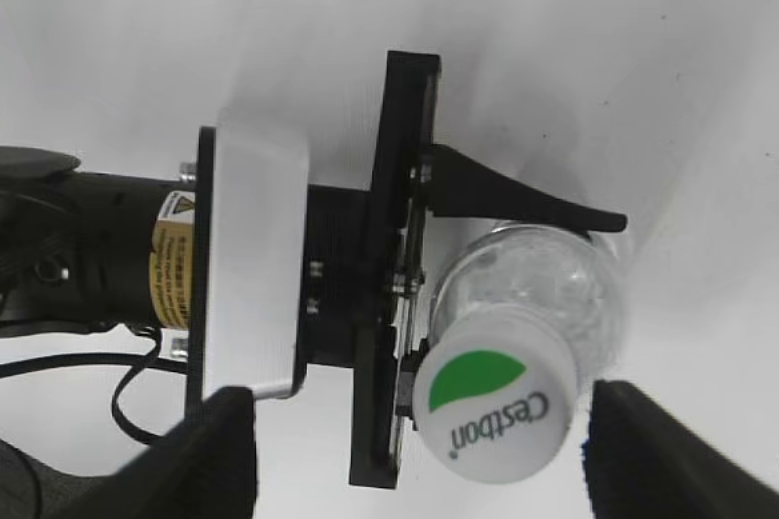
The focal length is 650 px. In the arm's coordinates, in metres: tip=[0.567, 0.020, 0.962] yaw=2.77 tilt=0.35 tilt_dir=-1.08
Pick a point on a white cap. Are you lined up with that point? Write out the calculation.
White cap: at (496, 386)
Where the gripper would land: (424, 431)
Offset right in the image ≈ 0.013 m
Offset up in the image ≈ 0.010 m
Image right, in the arm's axes = (cos(yaw), sin(yaw)) = (cos(2.77), sin(2.77)) = (-0.932, 0.363)
Image up, in the arm's axes = (-sin(yaw), cos(yaw)) = (-0.363, -0.932)
Move = offset right · image right + offset up · image up = 0.013 · (-0.932, 0.363) + 0.010 · (-0.363, -0.932) = (-0.016, -0.005) m
Goal = tip + move = (0.567, 0.020) + (-0.016, -0.005) = (0.551, 0.015) m
Length of the move = √((-0.016)² + (-0.005)²) = 0.017 m
Lined up (within 0.02 m)? 0.017 < 0.02, so yes
